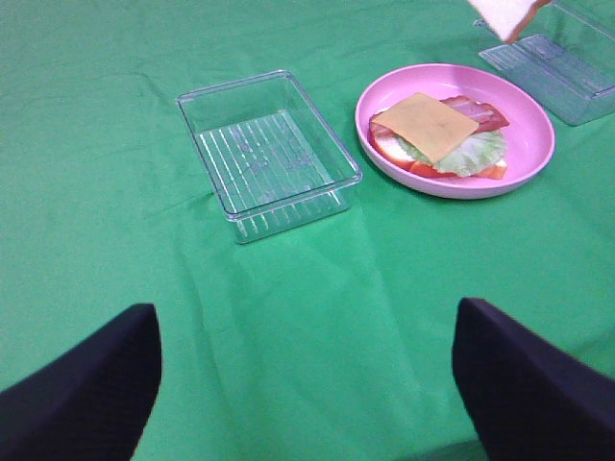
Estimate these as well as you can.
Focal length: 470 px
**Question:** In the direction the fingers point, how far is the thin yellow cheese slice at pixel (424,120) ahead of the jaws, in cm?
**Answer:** 40.8 cm from the fingertips.

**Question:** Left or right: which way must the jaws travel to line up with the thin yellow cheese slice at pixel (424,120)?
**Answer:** right

